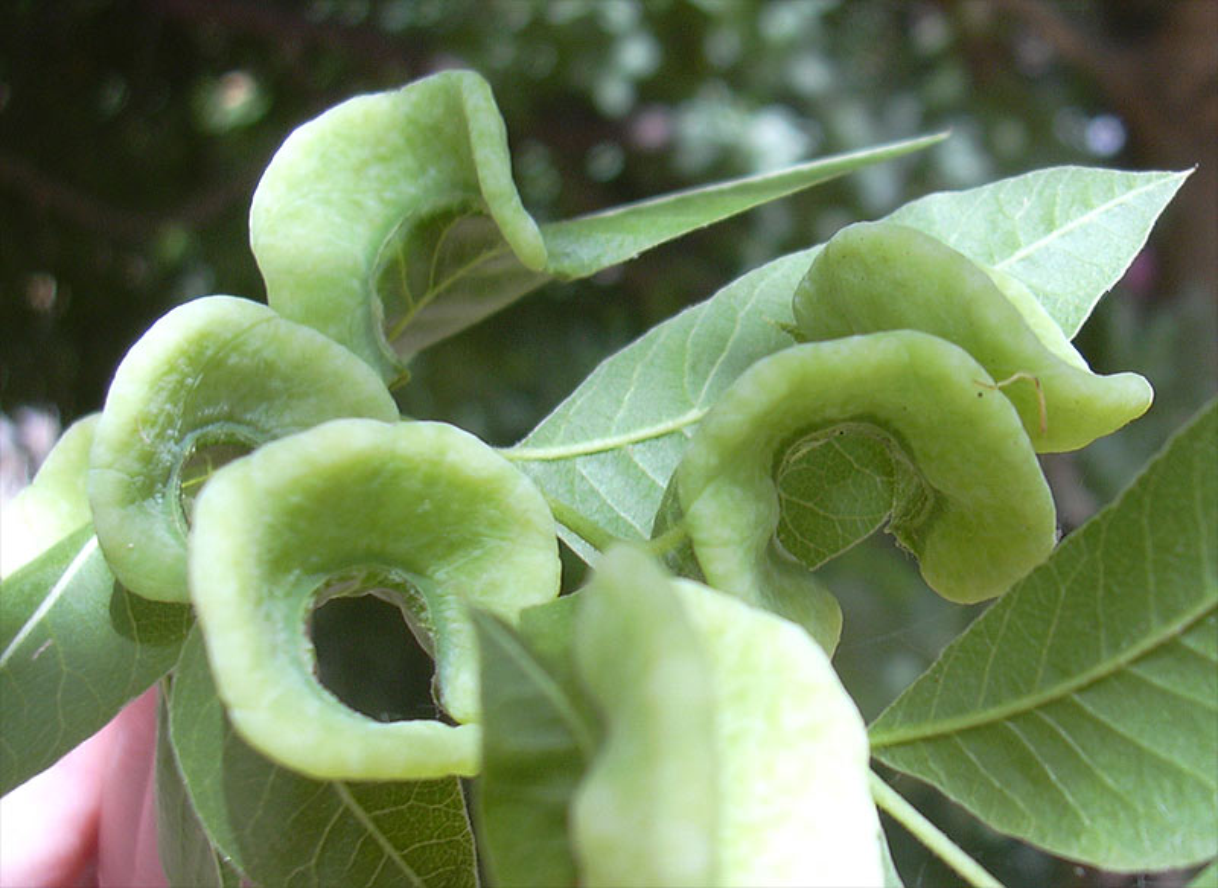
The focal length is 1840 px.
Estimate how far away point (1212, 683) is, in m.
0.121
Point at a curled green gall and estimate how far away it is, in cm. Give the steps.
Location: (914, 477)
Opposite edges: (679, 468), (1039, 468)
Size in the image = 1039 - 679 = 360 px
True size ≈ 2.4 cm
Distance = focal length · true size / size in the image = 1840 · 2.4 / 360 = 12.3 cm
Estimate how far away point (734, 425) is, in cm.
12.1
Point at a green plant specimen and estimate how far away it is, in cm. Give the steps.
Location: (361, 544)
Opposite edges: (239, 730), (480, 444)
Size in the image = √((480 - 239)² + (730 - 444)²) = 374 px
True size ≈ 2.4 cm
Distance = focal length · true size / size in the image = 1840 · 2.4 / 374 = 11.8 cm
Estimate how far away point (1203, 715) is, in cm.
12.1
